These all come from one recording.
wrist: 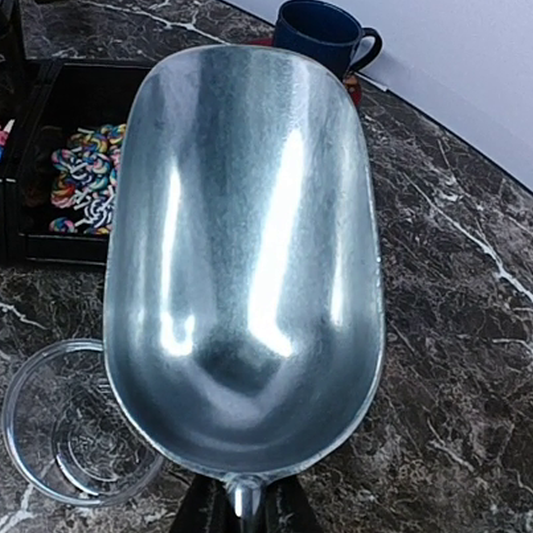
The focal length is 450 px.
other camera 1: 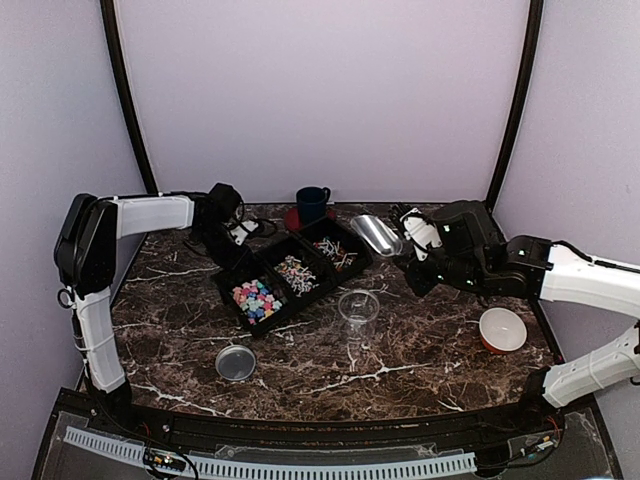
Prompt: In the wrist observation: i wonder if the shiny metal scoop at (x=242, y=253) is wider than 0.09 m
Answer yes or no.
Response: No.

